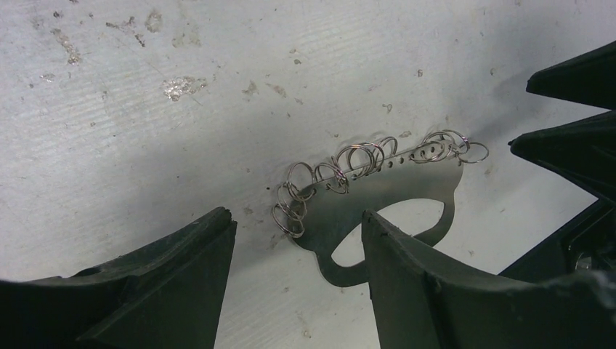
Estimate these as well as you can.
Find the depth of pixel column 93, row 191. Report lengths in mm. Reply in plain English. From the lens, pixel column 93, row 191 is about 148 mm away.
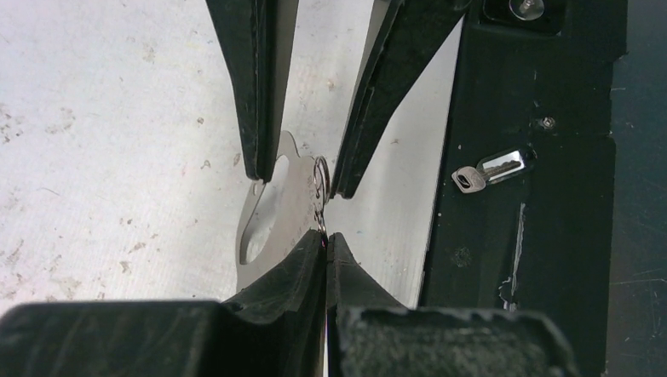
Find the depth of pixel column 526, row 177. Report lengths in mm. Reply in plain English. From the lens, pixel column 526, row 177 is about 286 mm away.
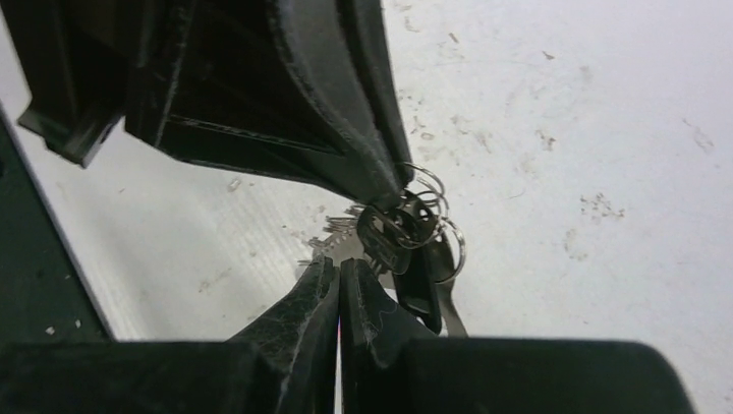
Find the depth of pixel column 346, row 65. Report lengths in mm. Reply in plain English. From the lens, pixel column 346, row 65 is about 97 mm away.
